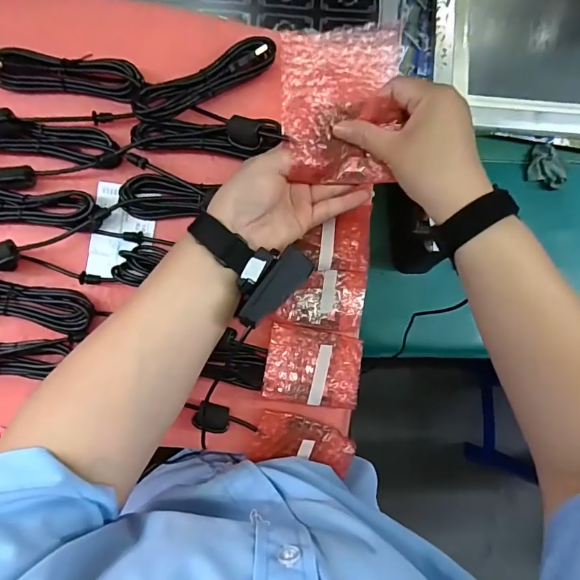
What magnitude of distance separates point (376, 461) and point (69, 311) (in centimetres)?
109.3

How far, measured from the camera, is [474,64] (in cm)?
99.8

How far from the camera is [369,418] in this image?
4.142 feet

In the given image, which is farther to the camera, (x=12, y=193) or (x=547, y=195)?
(x=547, y=195)

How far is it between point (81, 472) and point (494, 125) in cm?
67.2

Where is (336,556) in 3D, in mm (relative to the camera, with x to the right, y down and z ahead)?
(24, 139, 220)

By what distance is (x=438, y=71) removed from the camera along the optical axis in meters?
0.620

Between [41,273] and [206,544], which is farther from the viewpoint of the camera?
[41,273]

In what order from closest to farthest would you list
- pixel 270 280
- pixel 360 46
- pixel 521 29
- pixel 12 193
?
pixel 270 280 → pixel 360 46 → pixel 12 193 → pixel 521 29

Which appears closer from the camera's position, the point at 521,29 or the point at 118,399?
the point at 118,399

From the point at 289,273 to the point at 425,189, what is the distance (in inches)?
4.75

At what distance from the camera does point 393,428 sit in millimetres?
1262

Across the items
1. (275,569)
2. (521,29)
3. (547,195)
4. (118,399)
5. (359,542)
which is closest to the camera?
(275,569)

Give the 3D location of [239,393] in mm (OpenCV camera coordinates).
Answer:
(-51, 105, 427)

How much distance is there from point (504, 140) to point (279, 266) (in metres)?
0.517

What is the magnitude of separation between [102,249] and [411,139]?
11.98 inches

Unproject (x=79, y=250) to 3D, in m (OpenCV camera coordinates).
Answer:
(-0.209, -0.040, 0.417)

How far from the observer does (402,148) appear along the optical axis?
0.318 meters

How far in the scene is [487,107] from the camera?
615 mm

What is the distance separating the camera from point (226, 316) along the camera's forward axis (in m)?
0.340

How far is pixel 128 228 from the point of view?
41.7cm

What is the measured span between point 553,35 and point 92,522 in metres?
1.241

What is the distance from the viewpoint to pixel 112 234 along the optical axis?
1.378ft
